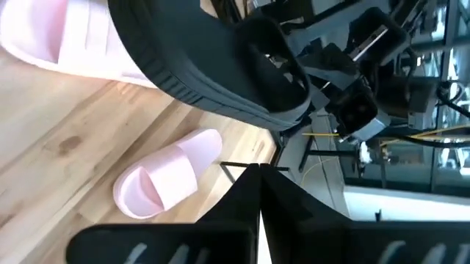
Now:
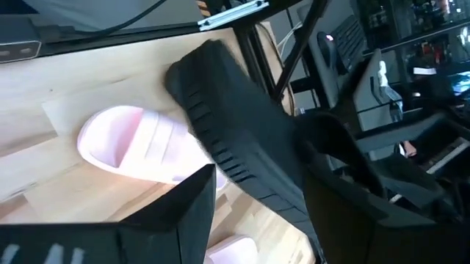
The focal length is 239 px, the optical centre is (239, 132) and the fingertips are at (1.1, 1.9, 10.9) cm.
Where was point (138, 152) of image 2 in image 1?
[75, 45]
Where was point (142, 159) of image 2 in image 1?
[82, 53]
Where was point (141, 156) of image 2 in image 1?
[80, 50]
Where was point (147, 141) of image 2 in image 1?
[83, 33]
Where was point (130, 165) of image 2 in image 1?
[70, 60]
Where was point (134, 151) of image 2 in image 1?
[69, 44]
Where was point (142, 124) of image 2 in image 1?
[70, 13]
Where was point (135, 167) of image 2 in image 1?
[77, 62]
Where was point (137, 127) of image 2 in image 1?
[66, 16]
